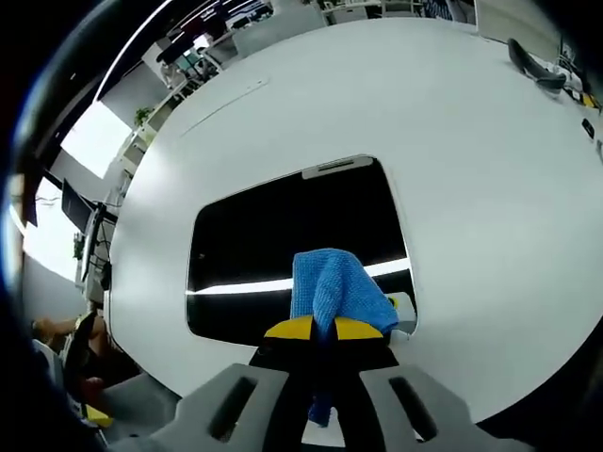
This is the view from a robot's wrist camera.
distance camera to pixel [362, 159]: 0.17 meters
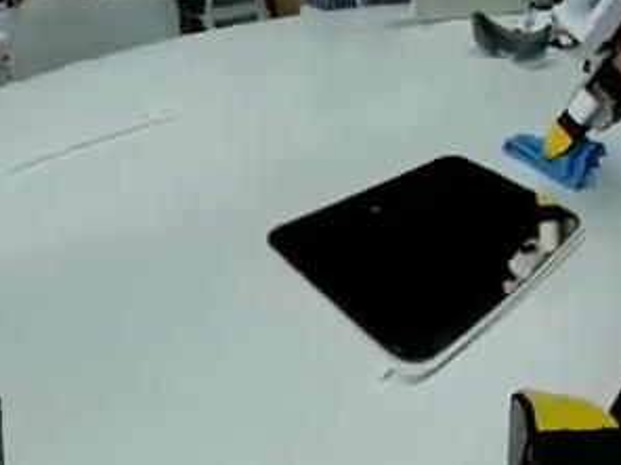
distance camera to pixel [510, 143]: 0.47 meters
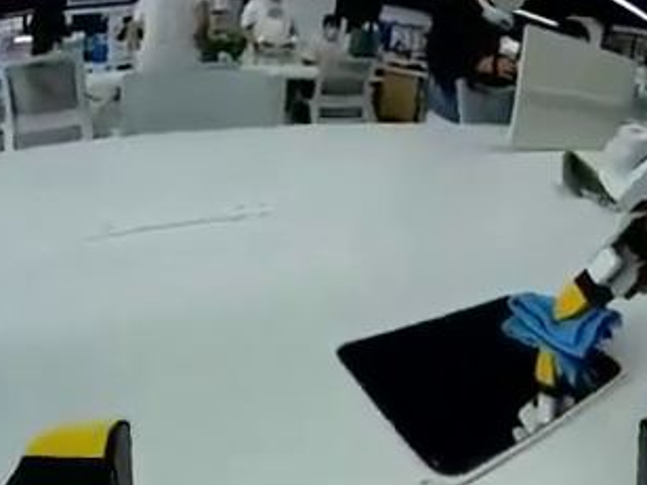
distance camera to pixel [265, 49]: 3.48 meters
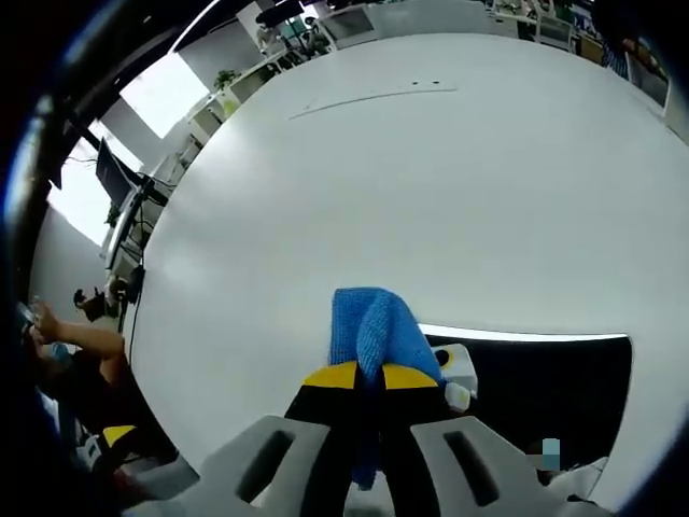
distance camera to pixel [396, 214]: 0.18 meters
